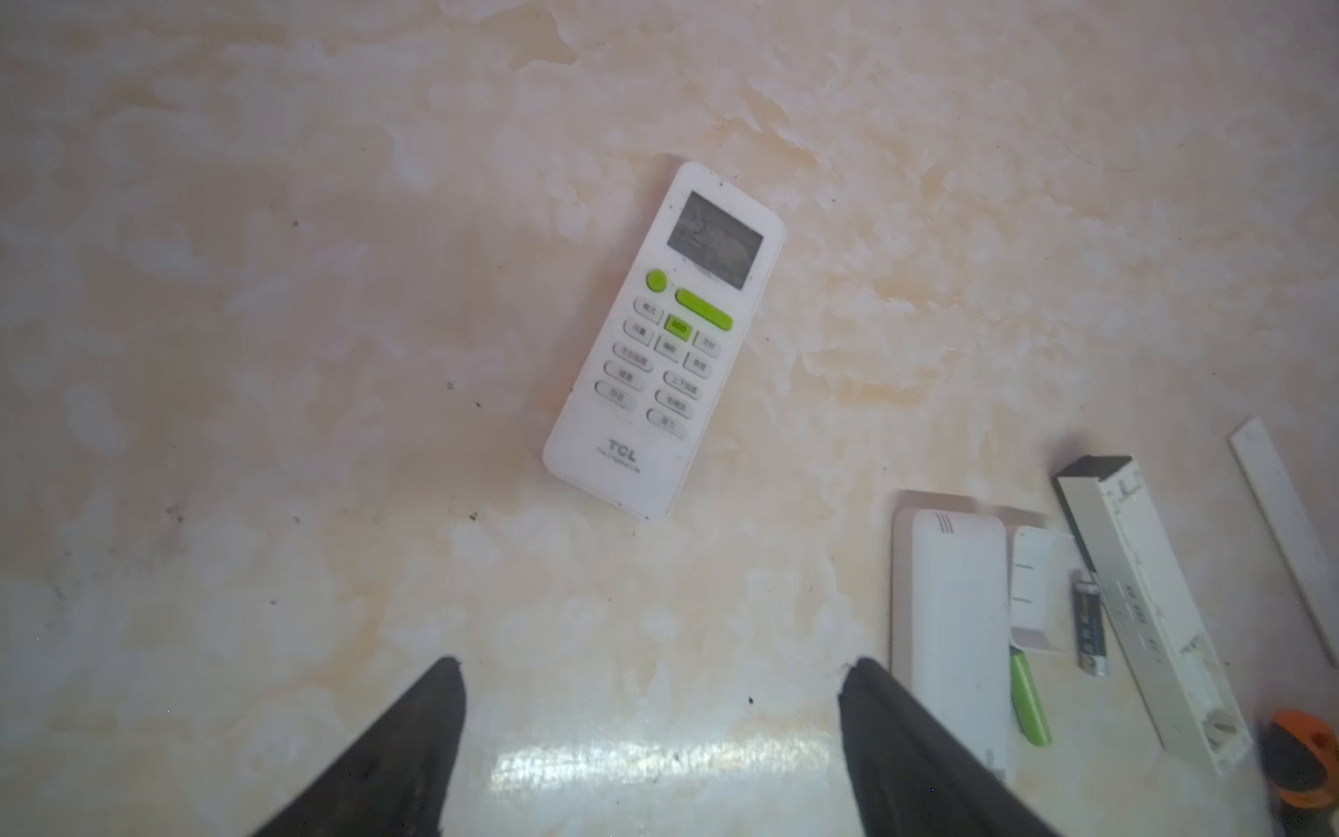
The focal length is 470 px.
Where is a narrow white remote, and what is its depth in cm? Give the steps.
Pixel: (625, 437)
Endpoints: (598, 496), (742, 192)
Size in pixels = √((742 − 598)² + (496 − 192)²) = 336 px
True size ≈ 13.8 cm
Distance = focal length × true size ÷ size in pixels = 470 × 13.8 ÷ 336 = 19.3 cm
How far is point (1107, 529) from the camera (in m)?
0.231
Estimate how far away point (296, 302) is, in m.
0.175
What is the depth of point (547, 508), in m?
0.189
